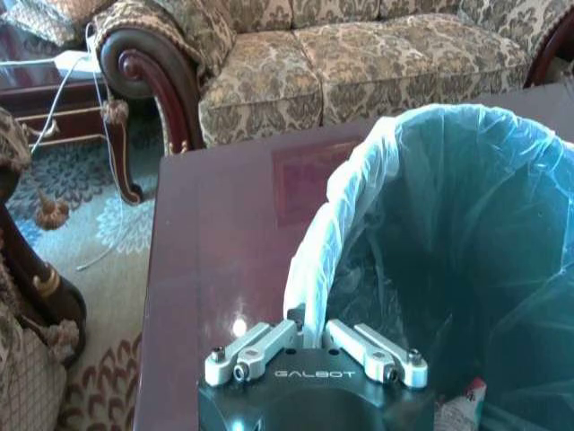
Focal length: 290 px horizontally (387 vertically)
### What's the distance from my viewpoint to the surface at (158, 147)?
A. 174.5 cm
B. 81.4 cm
A

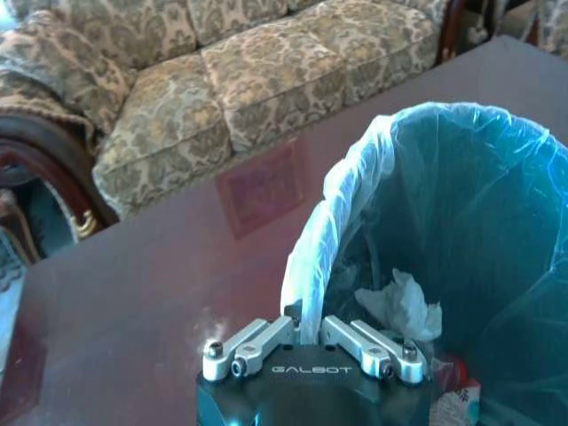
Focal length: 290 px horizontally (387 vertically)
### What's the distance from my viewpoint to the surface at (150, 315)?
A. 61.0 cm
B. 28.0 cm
A

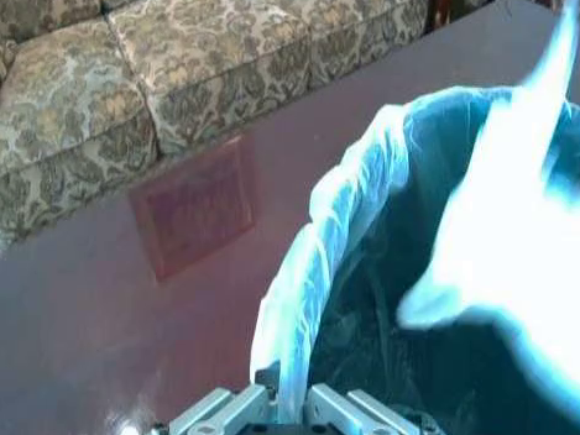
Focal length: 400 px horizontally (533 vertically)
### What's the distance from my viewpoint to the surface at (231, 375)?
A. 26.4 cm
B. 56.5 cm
B

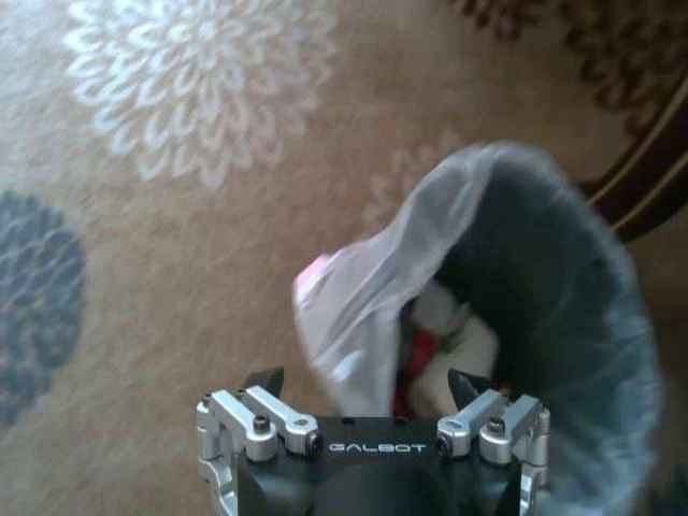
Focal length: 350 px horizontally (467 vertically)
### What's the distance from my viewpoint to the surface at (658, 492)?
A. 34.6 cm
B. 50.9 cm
B

